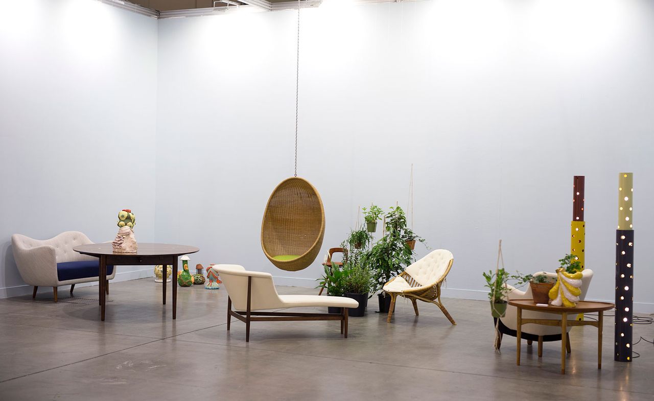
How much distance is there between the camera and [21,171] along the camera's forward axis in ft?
28.4

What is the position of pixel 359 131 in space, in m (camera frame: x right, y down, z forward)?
(0.48, -1.02, 9.77)

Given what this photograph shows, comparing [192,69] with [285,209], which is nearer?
[285,209]

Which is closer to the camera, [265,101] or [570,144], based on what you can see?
[570,144]

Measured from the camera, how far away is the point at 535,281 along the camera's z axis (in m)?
5.55

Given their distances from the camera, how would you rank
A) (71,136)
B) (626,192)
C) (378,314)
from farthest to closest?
(71,136), (378,314), (626,192)

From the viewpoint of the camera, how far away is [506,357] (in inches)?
227

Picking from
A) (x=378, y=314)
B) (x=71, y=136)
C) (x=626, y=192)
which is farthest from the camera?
(x=71, y=136)

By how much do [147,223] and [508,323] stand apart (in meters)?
6.81

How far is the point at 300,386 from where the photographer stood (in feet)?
15.6

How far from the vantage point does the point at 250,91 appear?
34.4 feet

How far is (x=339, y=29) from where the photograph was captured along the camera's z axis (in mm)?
9953

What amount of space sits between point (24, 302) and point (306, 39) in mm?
5412

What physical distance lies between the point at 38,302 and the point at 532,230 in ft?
20.8

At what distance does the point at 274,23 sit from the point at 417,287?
515 centimetres

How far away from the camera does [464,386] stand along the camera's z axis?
4.86m

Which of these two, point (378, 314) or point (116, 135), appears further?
point (116, 135)

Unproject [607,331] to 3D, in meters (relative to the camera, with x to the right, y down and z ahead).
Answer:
(3.02, 1.41, 7.16)

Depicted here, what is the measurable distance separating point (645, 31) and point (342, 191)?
451cm

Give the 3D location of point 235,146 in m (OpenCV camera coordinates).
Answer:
(-1.45, -0.86, 10.55)

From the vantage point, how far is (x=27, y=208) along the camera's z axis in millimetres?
8773

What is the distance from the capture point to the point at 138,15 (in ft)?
35.1

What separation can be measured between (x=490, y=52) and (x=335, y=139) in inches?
99.3
